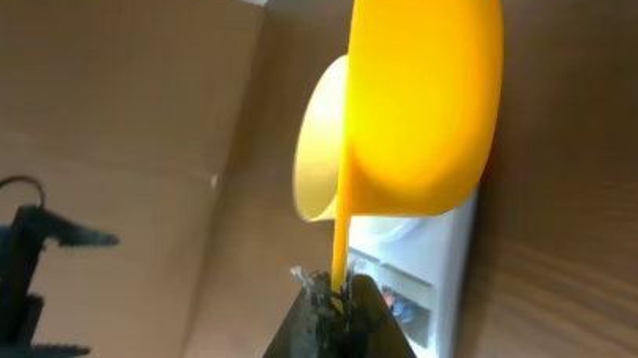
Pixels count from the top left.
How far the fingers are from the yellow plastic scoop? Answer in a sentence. The gap is 0.038 m.
